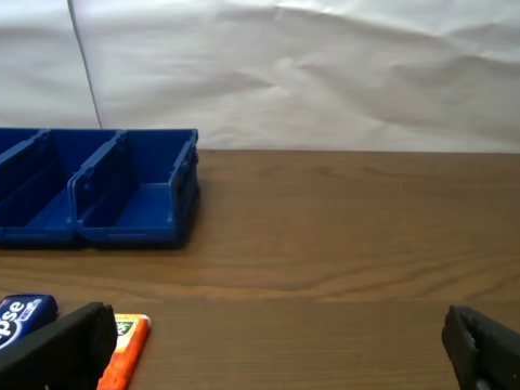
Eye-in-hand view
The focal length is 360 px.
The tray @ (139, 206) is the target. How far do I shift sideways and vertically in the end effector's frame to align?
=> left: 188 mm / down: 147 mm
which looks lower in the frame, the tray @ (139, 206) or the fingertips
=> the fingertips
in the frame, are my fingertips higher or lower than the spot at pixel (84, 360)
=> higher
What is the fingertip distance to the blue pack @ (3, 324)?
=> around 273 mm
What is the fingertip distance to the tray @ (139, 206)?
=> around 393 mm
